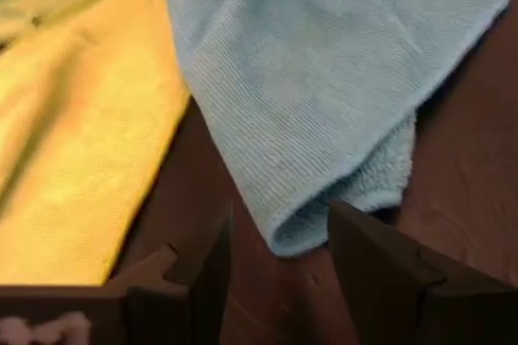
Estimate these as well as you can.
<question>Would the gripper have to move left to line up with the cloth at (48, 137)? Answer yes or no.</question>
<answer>Yes</answer>
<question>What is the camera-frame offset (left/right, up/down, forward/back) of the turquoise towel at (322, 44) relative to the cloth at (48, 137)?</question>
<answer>Right 16.8 centimeters, up 4.6 centimeters, back 4.5 centimeters</answer>
